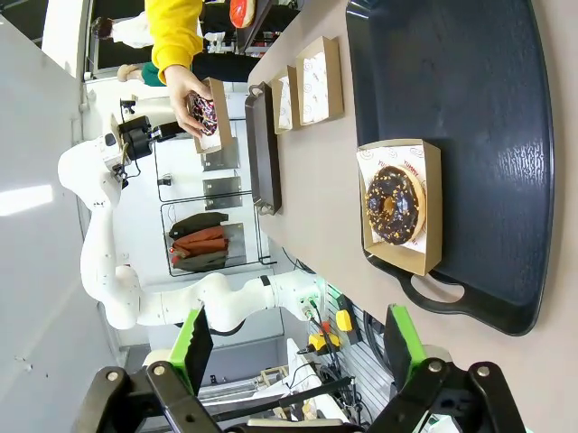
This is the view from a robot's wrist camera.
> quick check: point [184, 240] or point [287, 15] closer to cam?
point [287, 15]
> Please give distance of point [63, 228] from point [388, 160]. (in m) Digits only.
3.78
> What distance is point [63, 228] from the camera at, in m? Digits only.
3.06
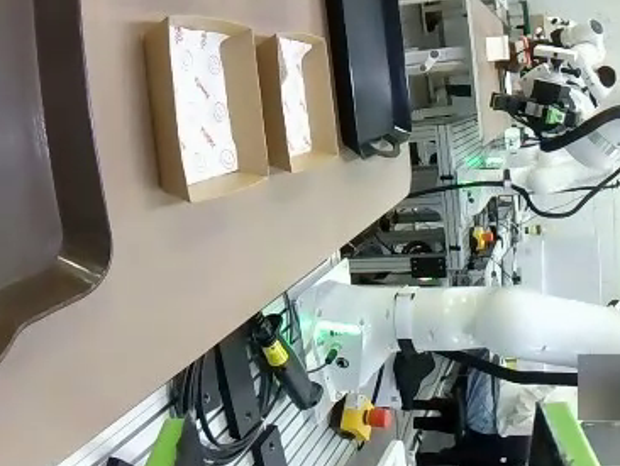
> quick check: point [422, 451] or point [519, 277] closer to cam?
point [519, 277]
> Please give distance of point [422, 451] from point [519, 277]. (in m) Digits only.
1.36
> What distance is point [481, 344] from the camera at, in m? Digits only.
0.96
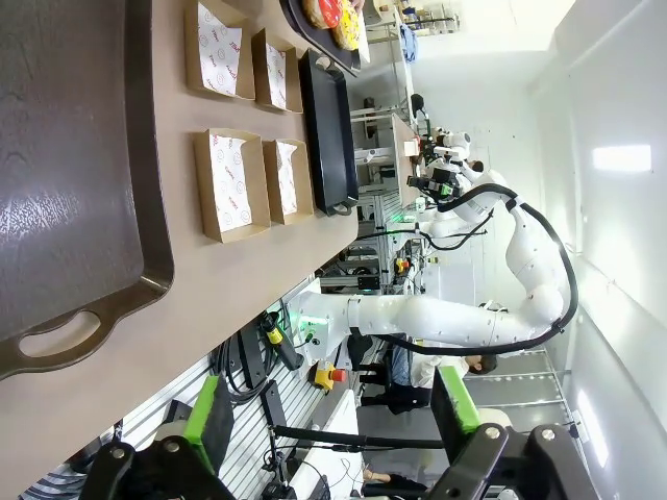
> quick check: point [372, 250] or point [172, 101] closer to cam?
point [172, 101]
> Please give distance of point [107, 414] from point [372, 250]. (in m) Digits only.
2.45
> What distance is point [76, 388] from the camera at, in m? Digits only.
0.26
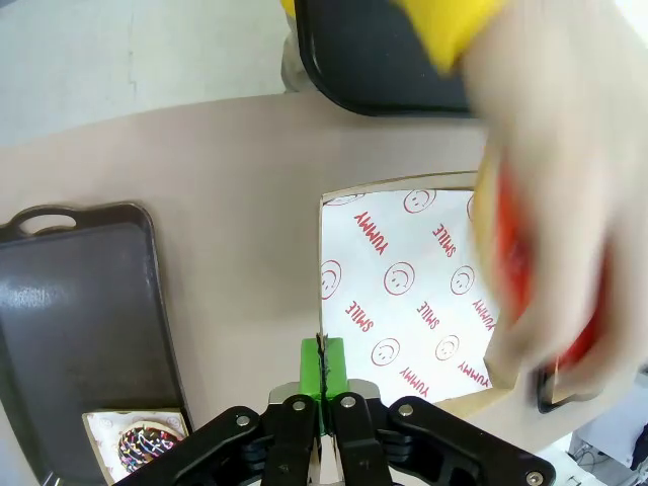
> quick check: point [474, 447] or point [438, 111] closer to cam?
point [474, 447]
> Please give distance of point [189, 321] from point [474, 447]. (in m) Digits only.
0.36
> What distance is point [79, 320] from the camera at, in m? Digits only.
0.36
